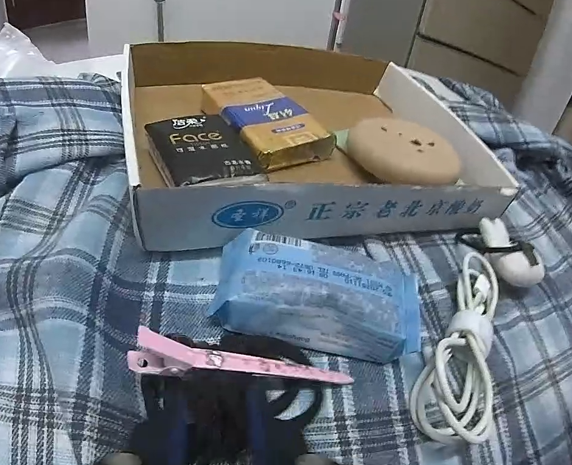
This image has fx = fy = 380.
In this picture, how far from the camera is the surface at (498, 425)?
140 mm.
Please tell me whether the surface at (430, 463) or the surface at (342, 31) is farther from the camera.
The surface at (342, 31).
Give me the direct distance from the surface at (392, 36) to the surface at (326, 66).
959 mm.
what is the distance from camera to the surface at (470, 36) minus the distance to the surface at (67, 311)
833 mm.
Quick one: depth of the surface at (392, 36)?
1074 mm.
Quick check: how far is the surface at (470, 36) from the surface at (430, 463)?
1209 mm.
